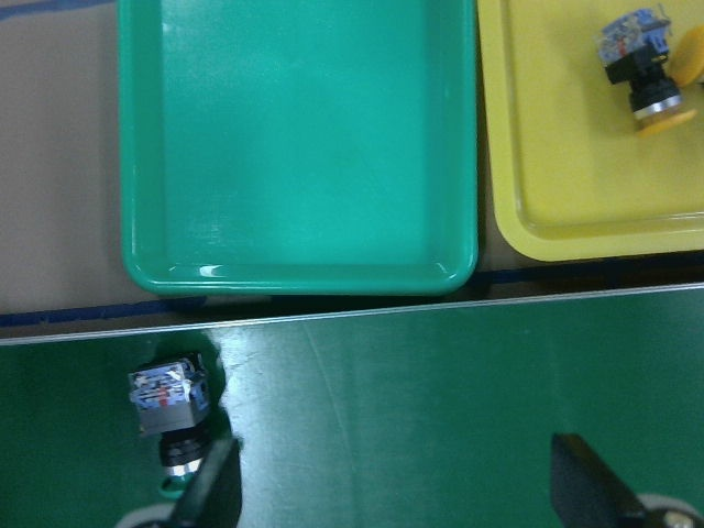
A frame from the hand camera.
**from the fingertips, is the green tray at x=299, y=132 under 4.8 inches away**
No

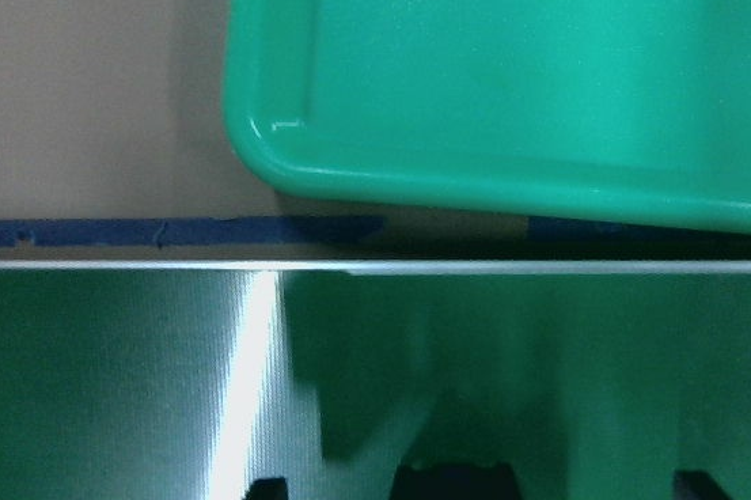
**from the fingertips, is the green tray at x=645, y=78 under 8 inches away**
Yes

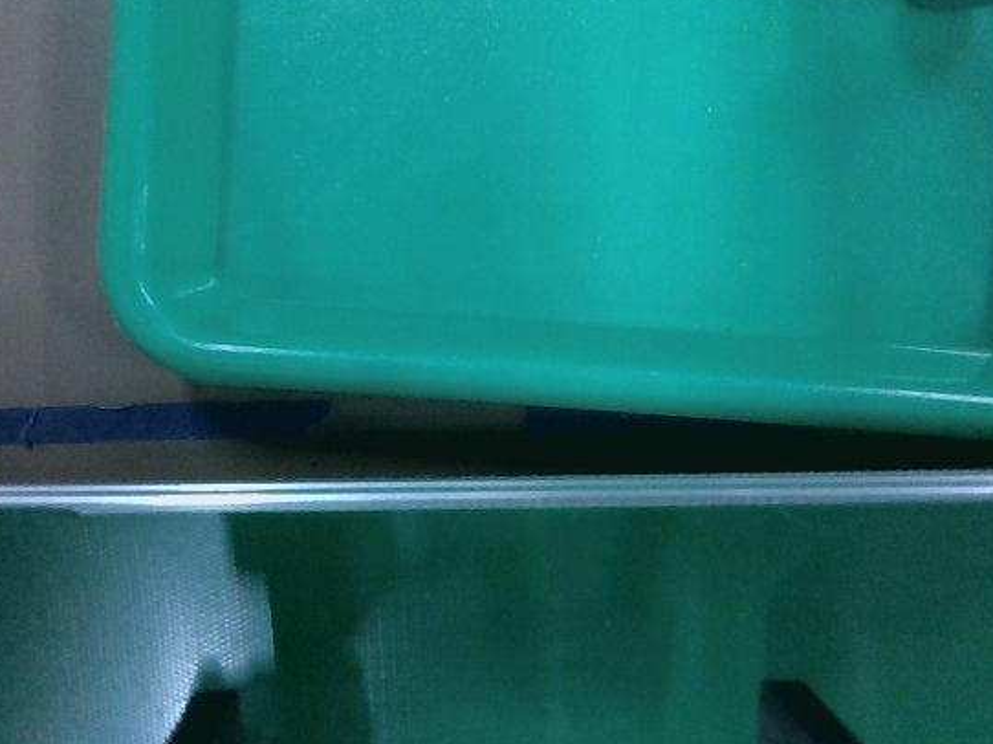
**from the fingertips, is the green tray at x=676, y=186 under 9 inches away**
Yes

